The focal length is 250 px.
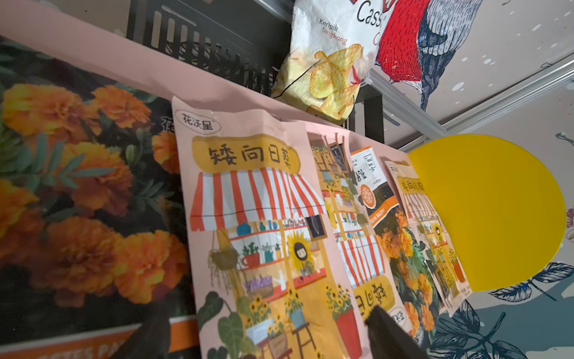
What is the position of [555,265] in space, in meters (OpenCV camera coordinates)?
(0.580, 0.173, 0.601)

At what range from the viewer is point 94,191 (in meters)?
0.098

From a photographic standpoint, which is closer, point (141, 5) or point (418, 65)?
point (141, 5)

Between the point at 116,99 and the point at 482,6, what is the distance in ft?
1.854

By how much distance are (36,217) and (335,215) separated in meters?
0.173

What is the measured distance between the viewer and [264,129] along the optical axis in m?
0.168

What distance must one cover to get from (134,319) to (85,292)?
0.063 ft

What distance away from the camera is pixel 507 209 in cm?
34.0

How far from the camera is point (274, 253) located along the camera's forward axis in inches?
5.44

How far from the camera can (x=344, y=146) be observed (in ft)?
0.858

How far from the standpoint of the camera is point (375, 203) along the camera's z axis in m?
0.264

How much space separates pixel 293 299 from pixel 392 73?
20.98 inches

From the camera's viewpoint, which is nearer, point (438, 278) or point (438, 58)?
point (438, 278)

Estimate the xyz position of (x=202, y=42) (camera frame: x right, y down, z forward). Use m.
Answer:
(-0.096, -0.145, 0.278)

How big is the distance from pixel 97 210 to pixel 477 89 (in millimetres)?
806

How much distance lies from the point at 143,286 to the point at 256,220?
5.9 cm

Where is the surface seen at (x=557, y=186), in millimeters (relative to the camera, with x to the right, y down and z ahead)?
(306, 7, 312)

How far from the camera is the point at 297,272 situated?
0.486 ft

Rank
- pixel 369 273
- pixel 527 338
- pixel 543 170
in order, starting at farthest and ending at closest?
pixel 527 338
pixel 543 170
pixel 369 273

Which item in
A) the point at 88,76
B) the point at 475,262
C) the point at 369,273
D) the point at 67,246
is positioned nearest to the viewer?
the point at 67,246

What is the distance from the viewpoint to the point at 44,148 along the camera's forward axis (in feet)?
0.296

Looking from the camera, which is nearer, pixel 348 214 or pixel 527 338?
pixel 348 214

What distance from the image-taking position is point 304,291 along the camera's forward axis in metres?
0.147
